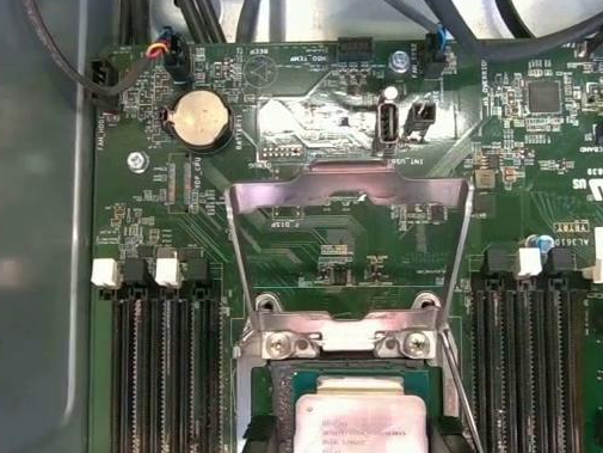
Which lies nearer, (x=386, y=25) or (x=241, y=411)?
(x=241, y=411)

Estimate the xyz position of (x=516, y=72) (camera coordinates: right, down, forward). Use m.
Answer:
(0.078, -0.056, 0.169)

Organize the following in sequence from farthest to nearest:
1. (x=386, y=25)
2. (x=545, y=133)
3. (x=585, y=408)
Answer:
(x=386, y=25) > (x=545, y=133) > (x=585, y=408)

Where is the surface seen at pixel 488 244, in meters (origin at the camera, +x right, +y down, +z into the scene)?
(0.066, 0.006, 0.163)

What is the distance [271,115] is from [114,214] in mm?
67

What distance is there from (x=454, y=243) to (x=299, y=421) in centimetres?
8.0

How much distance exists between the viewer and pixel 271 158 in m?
0.171

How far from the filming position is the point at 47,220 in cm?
15.2

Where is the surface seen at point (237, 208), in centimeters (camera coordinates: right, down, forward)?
(-2.3, -0.6, 16.9)

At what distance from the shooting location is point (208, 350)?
0.163m

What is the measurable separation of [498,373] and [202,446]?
0.104 meters

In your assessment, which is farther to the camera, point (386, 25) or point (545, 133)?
point (386, 25)

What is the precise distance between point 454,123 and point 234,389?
12.1 cm

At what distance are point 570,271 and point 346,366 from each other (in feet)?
0.265

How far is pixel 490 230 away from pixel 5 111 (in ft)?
0.502

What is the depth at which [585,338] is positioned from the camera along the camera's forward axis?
0.148 meters

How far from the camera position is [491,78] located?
17.0cm

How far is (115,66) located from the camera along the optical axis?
178mm

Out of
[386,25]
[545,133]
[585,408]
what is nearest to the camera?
[585,408]

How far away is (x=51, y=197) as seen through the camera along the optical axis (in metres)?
0.154

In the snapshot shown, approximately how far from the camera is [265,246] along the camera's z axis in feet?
0.550

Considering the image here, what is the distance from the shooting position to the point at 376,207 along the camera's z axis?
6.57 inches

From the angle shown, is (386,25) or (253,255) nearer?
(253,255)
